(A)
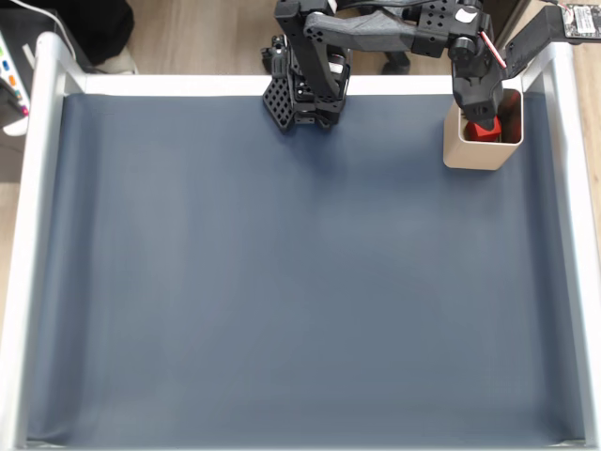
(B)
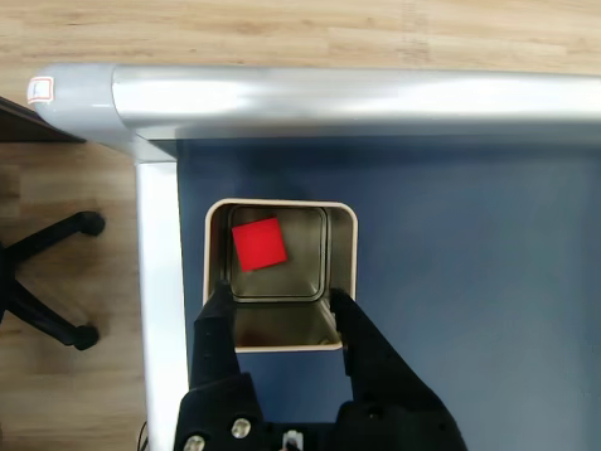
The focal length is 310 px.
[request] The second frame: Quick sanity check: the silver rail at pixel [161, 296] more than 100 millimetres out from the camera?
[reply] yes
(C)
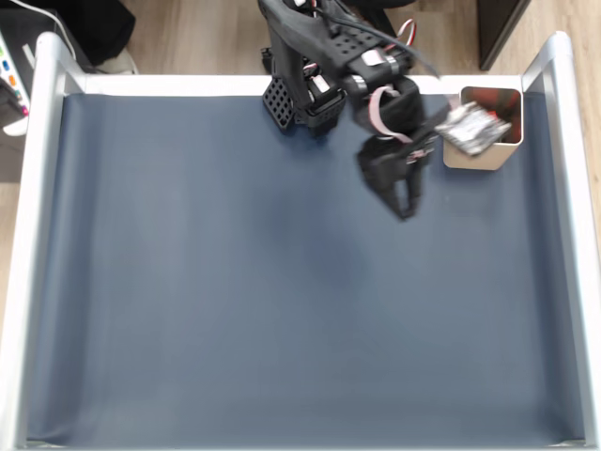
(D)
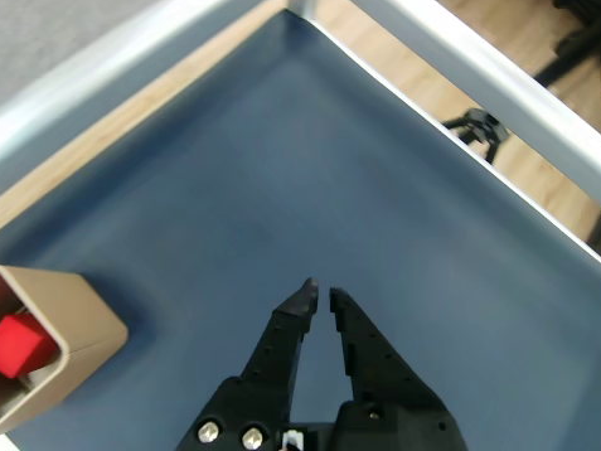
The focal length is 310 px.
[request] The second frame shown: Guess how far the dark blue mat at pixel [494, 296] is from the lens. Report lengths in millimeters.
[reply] 267 millimetres
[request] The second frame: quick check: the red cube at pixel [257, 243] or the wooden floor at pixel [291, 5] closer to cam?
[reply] the red cube
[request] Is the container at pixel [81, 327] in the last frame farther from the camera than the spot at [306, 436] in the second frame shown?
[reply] yes
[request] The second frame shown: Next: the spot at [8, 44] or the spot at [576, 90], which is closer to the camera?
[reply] the spot at [576, 90]
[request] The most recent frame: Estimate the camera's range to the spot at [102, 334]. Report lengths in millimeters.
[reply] 216 millimetres
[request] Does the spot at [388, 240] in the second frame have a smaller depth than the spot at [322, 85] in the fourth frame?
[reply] yes
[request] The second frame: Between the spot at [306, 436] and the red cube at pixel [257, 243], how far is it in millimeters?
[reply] 145 millimetres
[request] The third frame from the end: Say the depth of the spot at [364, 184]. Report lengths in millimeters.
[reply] 250 millimetres
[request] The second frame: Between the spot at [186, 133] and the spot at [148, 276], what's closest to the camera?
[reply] the spot at [186, 133]
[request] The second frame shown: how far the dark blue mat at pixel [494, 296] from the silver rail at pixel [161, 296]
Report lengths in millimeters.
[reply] 272 millimetres
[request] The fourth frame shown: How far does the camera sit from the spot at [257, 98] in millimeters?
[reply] 323 millimetres
